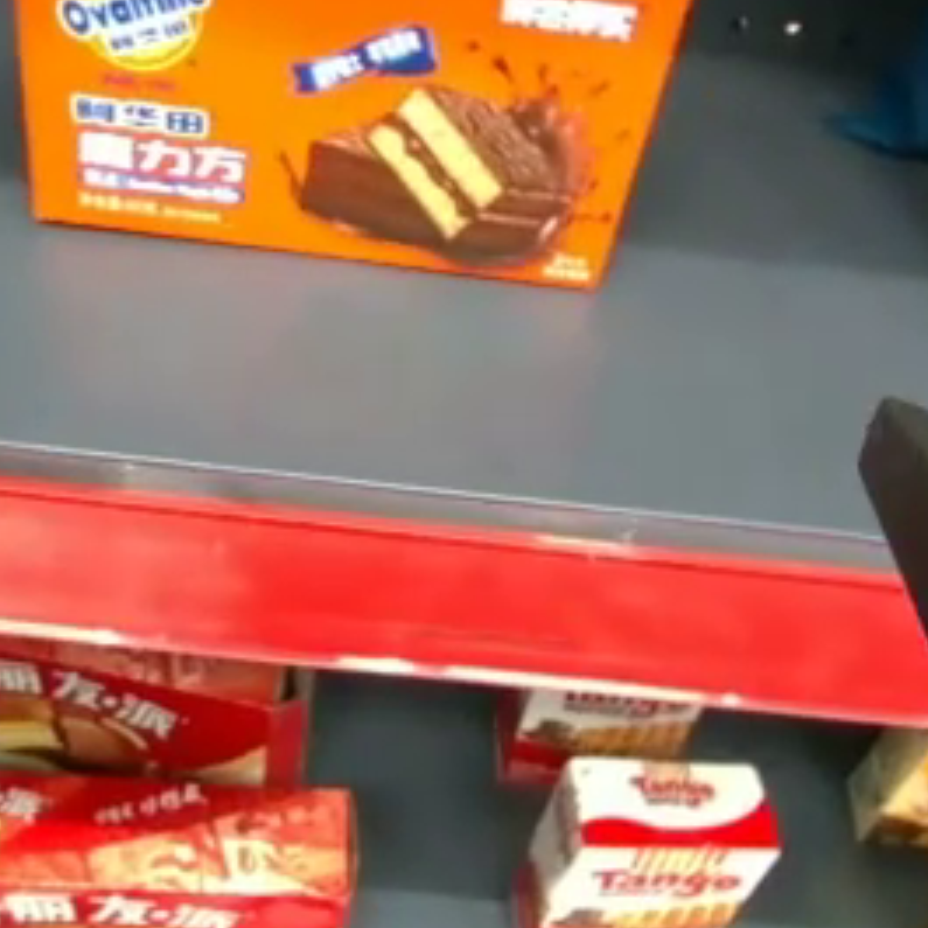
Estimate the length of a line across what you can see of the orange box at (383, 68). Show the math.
Actual size: about 18.9 cm
Edges: (18, 20), (657, 104)
Apparent size = sqrt((657 - 18)^2 + (104 - 20)^2) = 644 px
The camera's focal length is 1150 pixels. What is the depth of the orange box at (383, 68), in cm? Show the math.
Distance from the camera = focal length * actual size / apparent size = 1150 * 18.9 / 644 = 33.8 cm
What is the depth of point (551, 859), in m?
0.605
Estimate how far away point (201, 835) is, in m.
0.564
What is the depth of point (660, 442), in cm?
32.9
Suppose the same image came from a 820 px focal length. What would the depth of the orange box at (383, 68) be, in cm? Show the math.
Distance from the camera = focal length * actual size / apparent size = 820 * 18.9 / 644 = 24.1 cm
